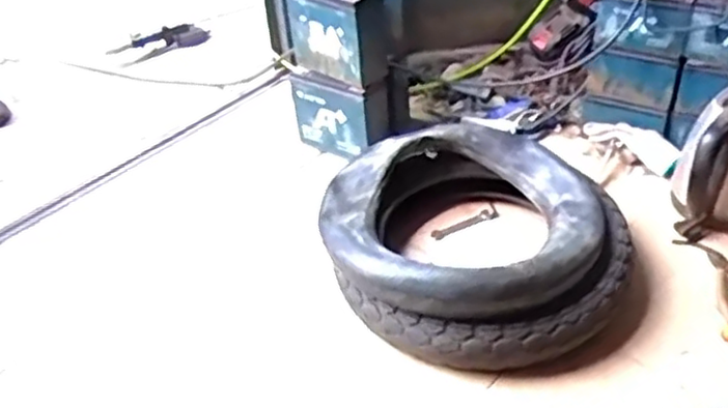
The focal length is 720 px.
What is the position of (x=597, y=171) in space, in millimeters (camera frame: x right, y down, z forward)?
(435, -61, 1331)

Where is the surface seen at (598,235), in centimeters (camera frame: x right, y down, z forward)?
(34.0, 4.6, 103.6)

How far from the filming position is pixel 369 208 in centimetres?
115.0

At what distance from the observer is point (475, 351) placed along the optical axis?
0.954 m

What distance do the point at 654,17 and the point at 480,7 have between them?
40.5 centimetres

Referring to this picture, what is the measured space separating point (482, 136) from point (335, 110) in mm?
292

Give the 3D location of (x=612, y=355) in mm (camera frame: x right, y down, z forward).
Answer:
(344, 210, 990)

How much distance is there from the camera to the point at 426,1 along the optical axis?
4.869 feet

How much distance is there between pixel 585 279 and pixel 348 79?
56.6cm

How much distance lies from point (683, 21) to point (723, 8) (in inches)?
2.41

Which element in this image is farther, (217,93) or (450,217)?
(217,93)

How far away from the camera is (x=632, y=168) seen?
4.286ft

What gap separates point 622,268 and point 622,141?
401 mm

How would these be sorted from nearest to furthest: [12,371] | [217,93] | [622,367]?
[622,367], [12,371], [217,93]

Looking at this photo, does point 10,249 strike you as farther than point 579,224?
Yes

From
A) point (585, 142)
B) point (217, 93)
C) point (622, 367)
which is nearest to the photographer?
point (622, 367)

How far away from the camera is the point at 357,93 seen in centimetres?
130.4

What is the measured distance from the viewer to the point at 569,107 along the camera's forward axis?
1.426 meters

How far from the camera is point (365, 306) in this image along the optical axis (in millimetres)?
1013

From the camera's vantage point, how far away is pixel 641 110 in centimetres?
131.9

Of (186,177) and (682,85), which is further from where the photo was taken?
(186,177)

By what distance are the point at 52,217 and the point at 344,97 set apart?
59.4cm

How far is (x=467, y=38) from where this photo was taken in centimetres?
154.8
